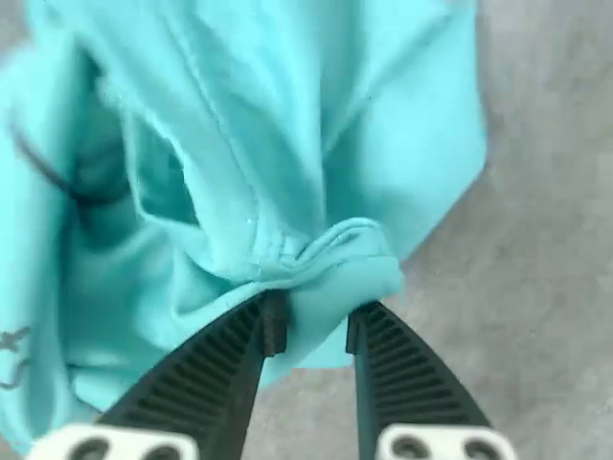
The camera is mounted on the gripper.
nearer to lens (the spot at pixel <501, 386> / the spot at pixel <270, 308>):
The spot at pixel <270, 308>.
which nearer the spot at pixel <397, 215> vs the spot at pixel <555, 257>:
The spot at pixel <397, 215>.
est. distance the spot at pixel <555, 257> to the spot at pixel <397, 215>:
7.6 centimetres.
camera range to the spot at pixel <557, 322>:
18.7 centimetres.
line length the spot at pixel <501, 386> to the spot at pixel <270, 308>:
13.1 centimetres.
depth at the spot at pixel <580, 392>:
19.7 centimetres.
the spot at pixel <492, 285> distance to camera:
18.1 centimetres.
